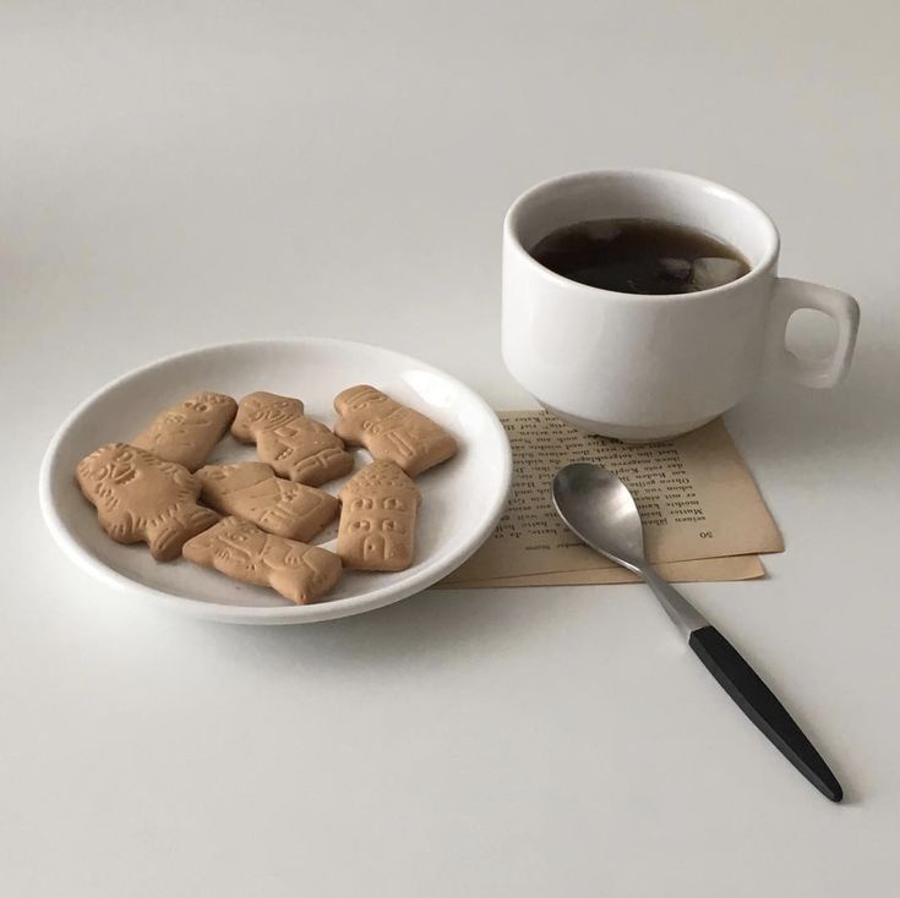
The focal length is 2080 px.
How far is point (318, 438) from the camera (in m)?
0.700
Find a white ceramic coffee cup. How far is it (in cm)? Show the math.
Position in the image: (654, 333)
Opposite edges: (505, 294), (855, 335)
Span in the image = sqrt((855 - 505)^2 + (335 - 294)^2) = 352 px
Real span ≈ 11.8 cm
Depth = focal length * real span / span in the image = 2080 * 11.8 / 352 = 69.7 cm
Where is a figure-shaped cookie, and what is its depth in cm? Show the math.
Position in the image: (266, 559)
Opposite edges: (186, 542), (337, 580)
Span in the image = sqrt((337 - 186)^2 + (580 - 542)^2) = 156 px
Real span ≈ 4.8 cm
Depth = focal length * real span / span in the image = 2080 * 4.8 / 156 = 64.0 cm
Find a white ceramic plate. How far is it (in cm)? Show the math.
Position in the image: (316, 382)
Opposite edges: (41, 485), (511, 463)
Span in the image = sqrt((511 - 41)^2 + (485 - 463)^2) = 471 px
Real span ≈ 15.7 cm
Depth = focal length * real span / span in the image = 2080 * 15.7 / 471 = 69.3 cm
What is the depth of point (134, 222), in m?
0.889
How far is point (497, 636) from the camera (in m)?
0.645
